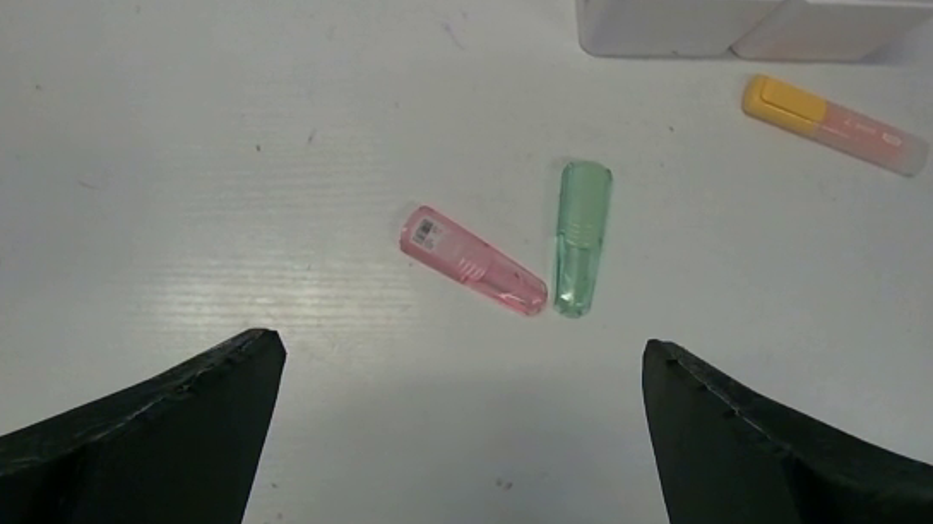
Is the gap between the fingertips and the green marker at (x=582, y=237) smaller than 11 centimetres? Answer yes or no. no
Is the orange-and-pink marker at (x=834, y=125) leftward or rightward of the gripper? right
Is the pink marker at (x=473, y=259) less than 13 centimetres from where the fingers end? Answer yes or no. no
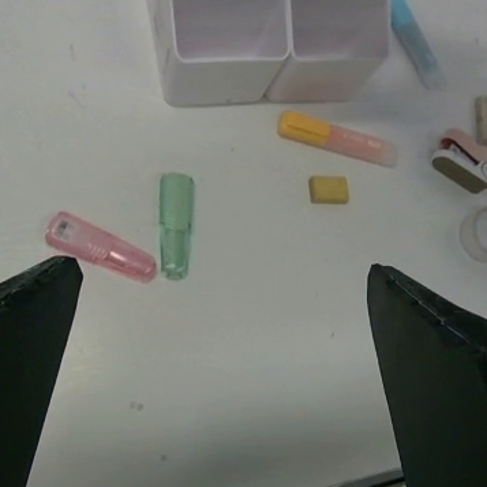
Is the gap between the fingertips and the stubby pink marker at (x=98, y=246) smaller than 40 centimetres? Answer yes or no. yes
